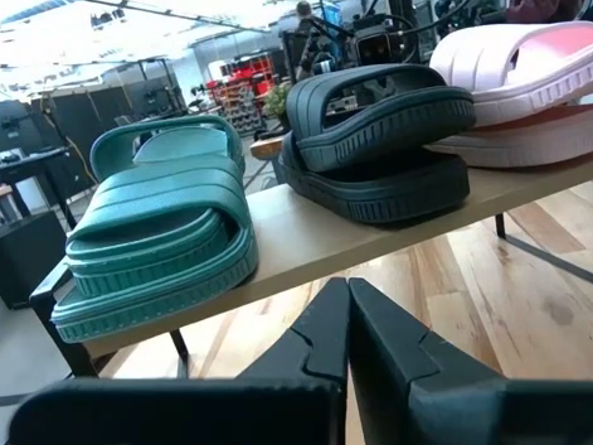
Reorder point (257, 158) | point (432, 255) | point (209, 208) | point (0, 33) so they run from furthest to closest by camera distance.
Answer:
point (0, 33)
point (257, 158)
point (432, 255)
point (209, 208)

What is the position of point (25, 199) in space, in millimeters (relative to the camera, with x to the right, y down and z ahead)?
(-2344, -196, 3623)

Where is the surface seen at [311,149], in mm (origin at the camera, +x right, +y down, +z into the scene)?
(10, -46, 258)

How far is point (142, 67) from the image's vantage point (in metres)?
4.67

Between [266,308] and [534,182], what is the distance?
1.111 feet

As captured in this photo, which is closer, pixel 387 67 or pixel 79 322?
pixel 79 322

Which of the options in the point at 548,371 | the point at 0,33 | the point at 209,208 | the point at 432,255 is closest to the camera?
the point at 209,208

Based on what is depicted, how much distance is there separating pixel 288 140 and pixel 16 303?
3435 mm

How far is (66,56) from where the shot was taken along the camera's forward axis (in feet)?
14.71

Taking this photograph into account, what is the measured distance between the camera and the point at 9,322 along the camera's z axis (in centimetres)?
291.5

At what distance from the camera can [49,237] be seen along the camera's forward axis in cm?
321.4

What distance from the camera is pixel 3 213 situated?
337.6cm

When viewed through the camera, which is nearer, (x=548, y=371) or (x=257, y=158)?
(x=548, y=371)

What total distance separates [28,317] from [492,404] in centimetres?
349.0

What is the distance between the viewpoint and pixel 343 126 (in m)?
0.21

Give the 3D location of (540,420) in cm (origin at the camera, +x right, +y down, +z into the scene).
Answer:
(2.1, 1.7, 3.4)

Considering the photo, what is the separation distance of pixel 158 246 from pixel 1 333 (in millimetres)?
3267

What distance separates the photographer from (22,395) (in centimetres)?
203.9

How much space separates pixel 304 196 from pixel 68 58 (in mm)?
5118

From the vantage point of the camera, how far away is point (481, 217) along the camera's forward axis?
0.812ft

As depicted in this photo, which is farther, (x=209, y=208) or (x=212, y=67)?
(x=212, y=67)

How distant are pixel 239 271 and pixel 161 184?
2.95 inches

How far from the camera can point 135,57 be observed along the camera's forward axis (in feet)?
15.16
